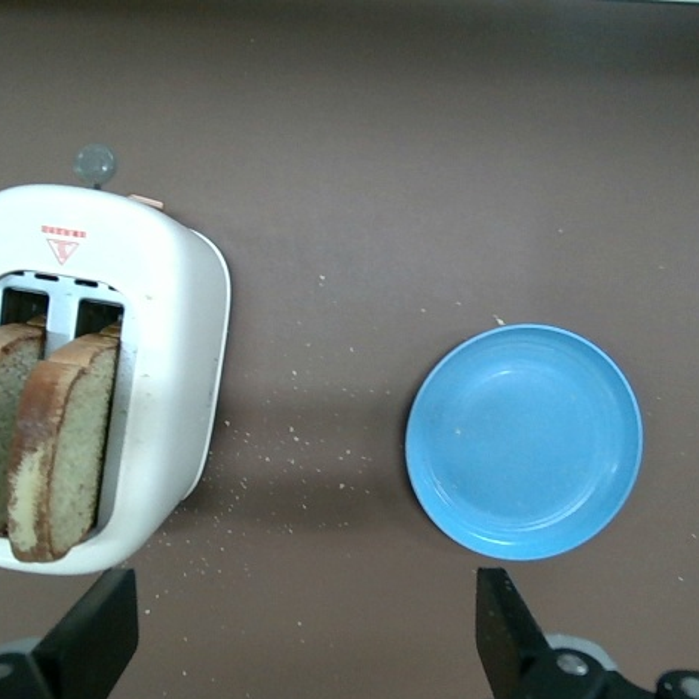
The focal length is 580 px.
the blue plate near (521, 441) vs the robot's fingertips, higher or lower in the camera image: higher
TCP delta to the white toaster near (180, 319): left: 8.4 centimeters, then up: 7.2 centimeters, then forward: 17.0 centimeters
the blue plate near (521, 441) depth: 49.4 centimeters
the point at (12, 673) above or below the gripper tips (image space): below
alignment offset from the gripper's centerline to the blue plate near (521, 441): right: 16.2 centimeters, then down: 3.4 centimeters
